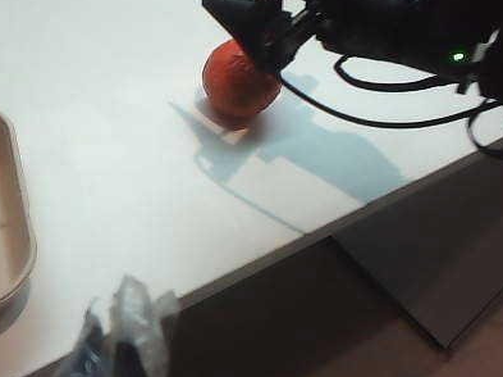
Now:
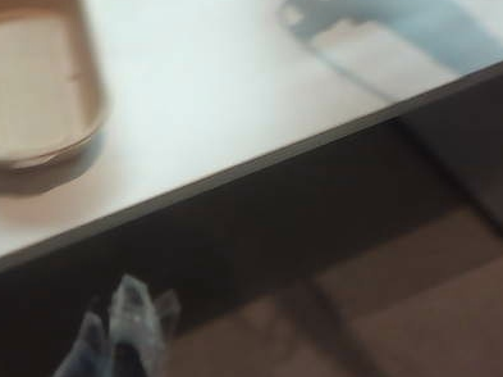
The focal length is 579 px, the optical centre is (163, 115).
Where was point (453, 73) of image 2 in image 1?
[358, 202]
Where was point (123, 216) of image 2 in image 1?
[52, 369]
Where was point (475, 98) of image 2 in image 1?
[392, 212]
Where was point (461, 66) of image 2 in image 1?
[364, 194]
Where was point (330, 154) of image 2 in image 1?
[265, 274]
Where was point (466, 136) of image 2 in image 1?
[389, 249]
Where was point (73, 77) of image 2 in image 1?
[1, 226]
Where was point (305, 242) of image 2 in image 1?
[248, 371]
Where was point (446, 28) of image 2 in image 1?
[348, 160]
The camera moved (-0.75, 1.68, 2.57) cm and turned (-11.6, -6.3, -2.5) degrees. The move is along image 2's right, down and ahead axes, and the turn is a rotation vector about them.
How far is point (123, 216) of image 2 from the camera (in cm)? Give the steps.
In image 1: (52, 369)
Lens distortion: small
With the camera's turn undone = (52, 369) rotated by (11.6, 6.3, 2.5) degrees = (114, 233)
Disparity in y = 233 - 216 = 17 px
Pixels from centre = 233 - 115 = 118 px
Depth = (focal length * move down - pixels from centre * move ahead) / disparity = (579 * 1.68 - 118 * 2.57) / 17 = (972.72 - 303.26) / 17 = 669.46 / 17 = 39.4 cm
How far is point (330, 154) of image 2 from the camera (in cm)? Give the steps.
In image 1: (265, 274)
Lens distortion: small
With the camera's turn undone = (265, 274) rotated by (11.6, 6.3, 2.5) degrees = (323, 161)
Disparity in x = 323 - 330 = -7 px, too small to triangulate
Depth by eye: about 126.8 cm
